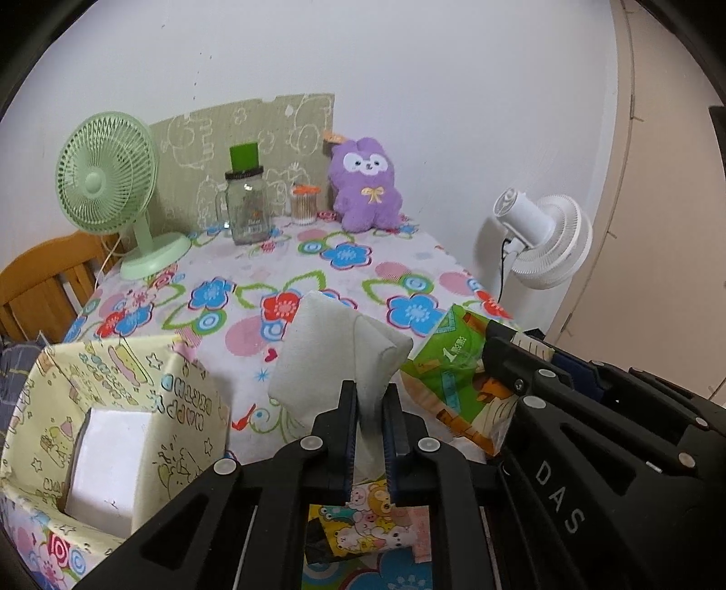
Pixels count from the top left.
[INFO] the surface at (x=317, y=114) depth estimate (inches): 18.7
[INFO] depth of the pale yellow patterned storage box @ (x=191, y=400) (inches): 5.9
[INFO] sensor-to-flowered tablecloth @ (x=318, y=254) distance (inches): 17.6
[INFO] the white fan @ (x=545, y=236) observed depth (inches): 23.3
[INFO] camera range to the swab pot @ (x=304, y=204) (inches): 20.6
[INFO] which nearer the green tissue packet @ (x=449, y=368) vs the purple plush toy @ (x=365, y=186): green tissue packet
